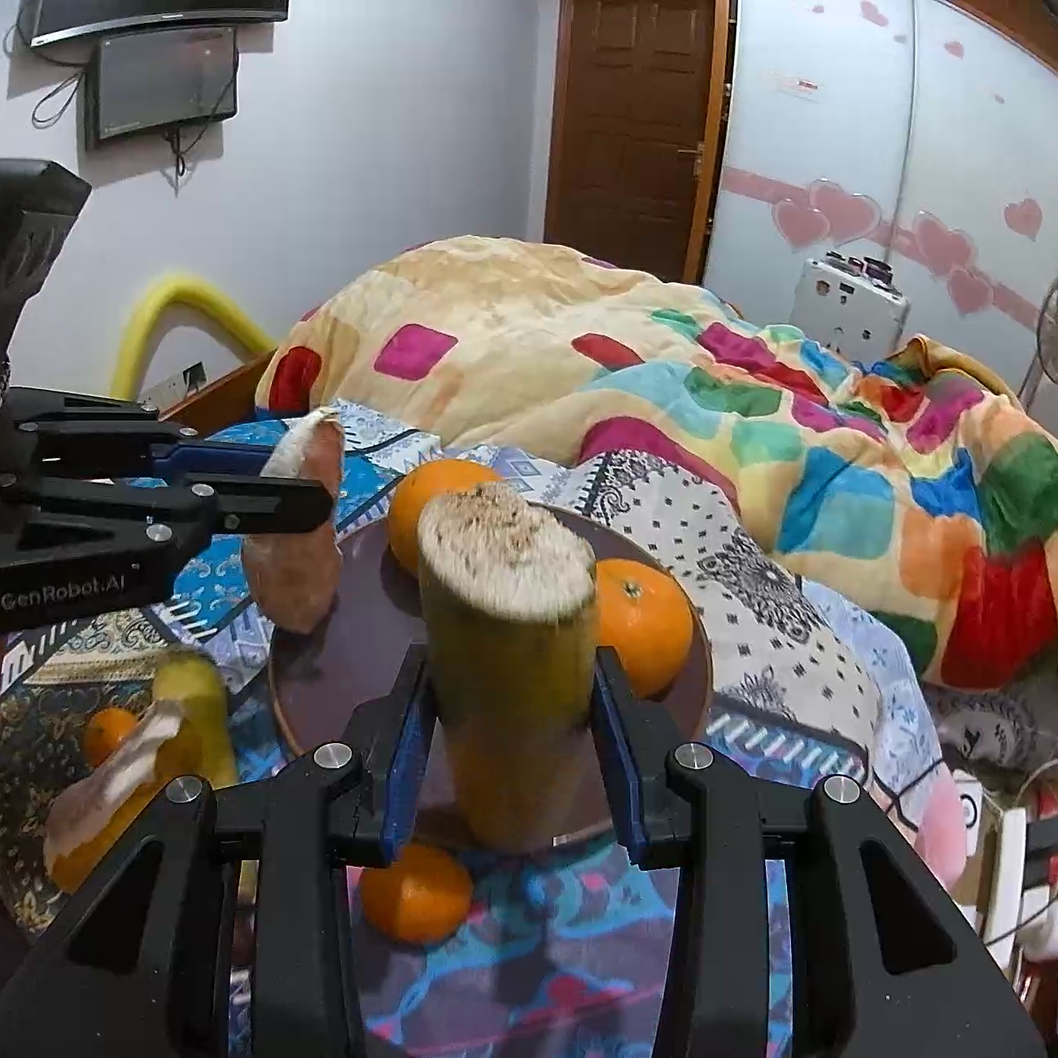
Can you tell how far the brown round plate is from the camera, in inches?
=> about 8.6 inches
